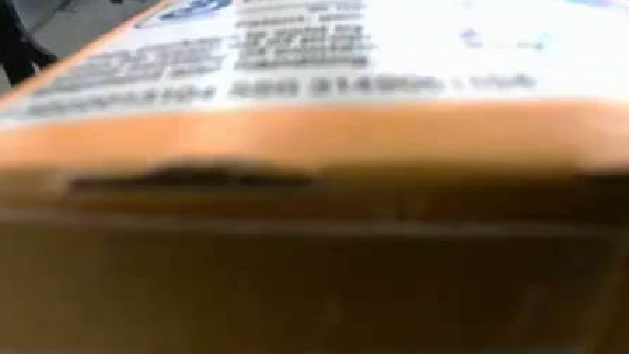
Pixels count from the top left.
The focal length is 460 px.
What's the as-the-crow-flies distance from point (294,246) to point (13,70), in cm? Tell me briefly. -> The actual distance between point (294,246) and point (13,70) is close to 85.9 cm.
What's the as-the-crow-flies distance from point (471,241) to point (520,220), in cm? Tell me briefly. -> The actual distance between point (471,241) and point (520,220) is close to 0.5 cm.
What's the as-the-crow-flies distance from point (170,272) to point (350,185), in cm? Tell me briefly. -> The actual distance between point (170,272) and point (350,185) is close to 2.0 cm.
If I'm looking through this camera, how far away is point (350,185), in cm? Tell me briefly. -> Relative to the camera, point (350,185) sits at a depth of 4.3 cm.
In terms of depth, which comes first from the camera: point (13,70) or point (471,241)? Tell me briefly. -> Of point (13,70) and point (471,241), the camera is closer to point (471,241).
